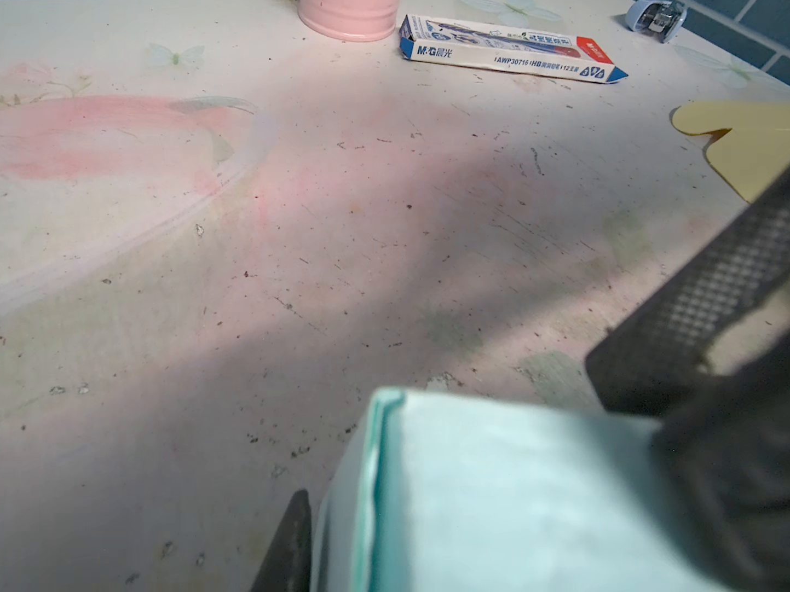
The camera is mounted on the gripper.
How far should the fingers shift up or down, in the wrist frame, to be in line with the box at <436, 39>?
A. down: 12.8 cm B. up: 12.8 cm
B

How much more forward travel do the fingers need to be level with the box at <436, 39>?
A. 62.2 cm B. 30.8 cm C. 7.5 cm D. 15.2 cm
B

lateral delta fingertips to the box at <436, 39>
A. right: 8.6 cm B. left: 8.6 cm
A

